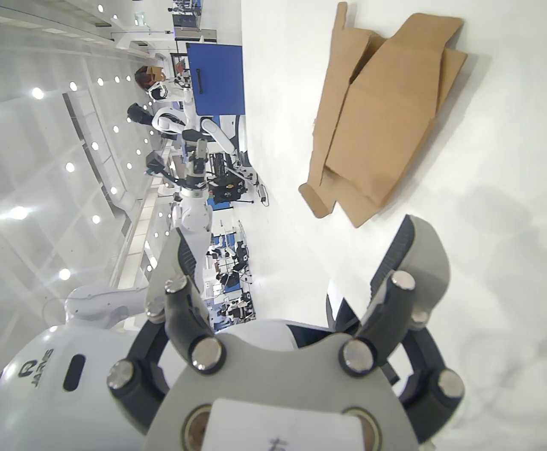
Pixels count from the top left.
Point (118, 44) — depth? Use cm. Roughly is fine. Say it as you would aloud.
Five hundred fifty-four centimetres.
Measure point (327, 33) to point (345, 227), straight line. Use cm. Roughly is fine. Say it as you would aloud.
Twenty-four centimetres.
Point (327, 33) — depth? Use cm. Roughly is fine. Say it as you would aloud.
Twenty-four centimetres.
